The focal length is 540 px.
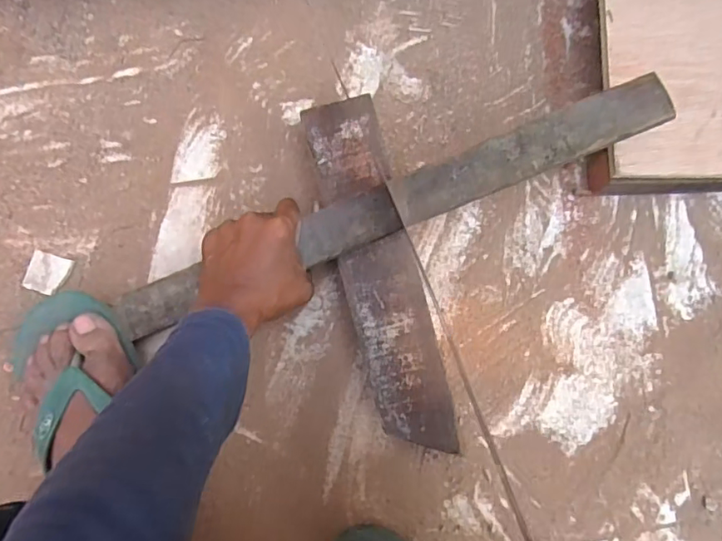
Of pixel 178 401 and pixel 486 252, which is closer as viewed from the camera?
pixel 178 401

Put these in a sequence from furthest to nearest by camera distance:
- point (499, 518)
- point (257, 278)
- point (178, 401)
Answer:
point (499, 518)
point (257, 278)
point (178, 401)

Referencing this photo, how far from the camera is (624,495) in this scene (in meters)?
0.520

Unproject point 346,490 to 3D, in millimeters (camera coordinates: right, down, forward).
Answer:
(-14, 211, 520)

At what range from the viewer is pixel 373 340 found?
0.483 meters

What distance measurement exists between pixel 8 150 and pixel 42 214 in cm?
7.3

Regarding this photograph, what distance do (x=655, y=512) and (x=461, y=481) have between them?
0.193 m

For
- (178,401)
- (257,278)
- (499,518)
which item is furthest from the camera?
(499,518)

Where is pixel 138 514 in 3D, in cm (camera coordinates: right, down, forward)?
(-10.8, 11.9, 26.7)

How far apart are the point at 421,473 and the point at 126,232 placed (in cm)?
37.1

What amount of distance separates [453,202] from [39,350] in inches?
14.66

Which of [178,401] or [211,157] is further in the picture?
[211,157]

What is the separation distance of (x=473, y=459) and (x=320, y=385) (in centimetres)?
16.4

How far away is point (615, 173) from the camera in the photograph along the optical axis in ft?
1.618

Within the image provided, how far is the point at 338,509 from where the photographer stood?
20.40 inches

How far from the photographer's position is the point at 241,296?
42.5cm

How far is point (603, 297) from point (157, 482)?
1.433 ft

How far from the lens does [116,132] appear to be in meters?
0.547

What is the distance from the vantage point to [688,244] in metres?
0.540

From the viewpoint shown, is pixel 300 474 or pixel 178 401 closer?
pixel 178 401

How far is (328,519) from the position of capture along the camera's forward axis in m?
0.518

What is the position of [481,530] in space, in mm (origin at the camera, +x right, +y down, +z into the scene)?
(115, 250, 516)

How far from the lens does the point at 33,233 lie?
0.536 meters
